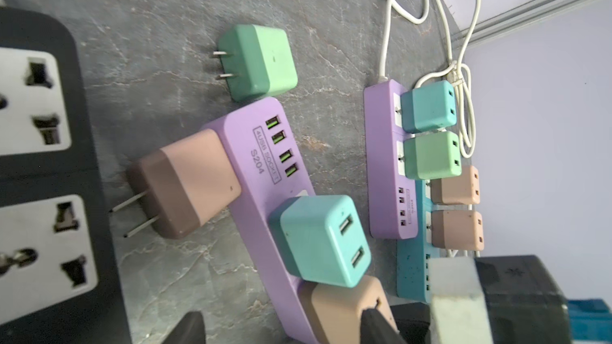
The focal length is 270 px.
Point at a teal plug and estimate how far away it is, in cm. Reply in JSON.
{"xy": [316, 228], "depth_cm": 13.4}
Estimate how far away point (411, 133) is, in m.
0.30
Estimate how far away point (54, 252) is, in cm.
9.6
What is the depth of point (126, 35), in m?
0.15
